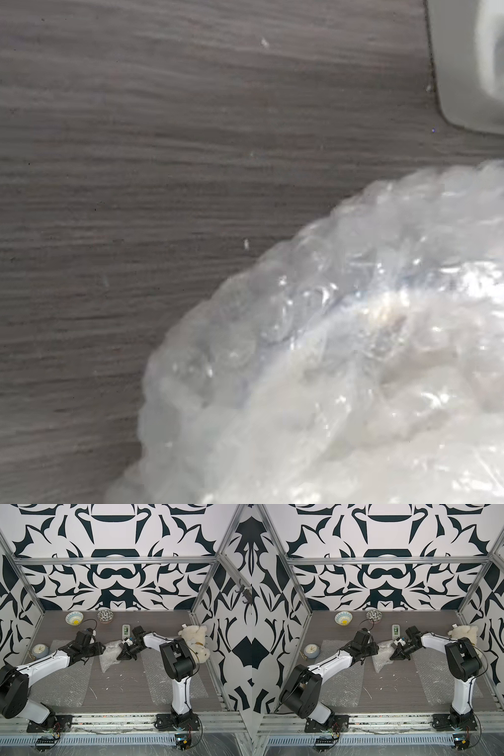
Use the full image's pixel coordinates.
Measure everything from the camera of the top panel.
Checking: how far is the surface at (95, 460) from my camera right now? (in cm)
Looks like 17.9 centimeters.
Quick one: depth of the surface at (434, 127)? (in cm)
Looks like 24.0 centimeters.
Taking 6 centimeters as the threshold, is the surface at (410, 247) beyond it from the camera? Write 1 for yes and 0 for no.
1
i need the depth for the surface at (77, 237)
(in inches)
Roughly 7.3 inches.
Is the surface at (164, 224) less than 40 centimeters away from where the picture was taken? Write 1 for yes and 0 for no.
1
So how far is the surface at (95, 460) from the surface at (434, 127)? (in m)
It's about 0.156 meters.
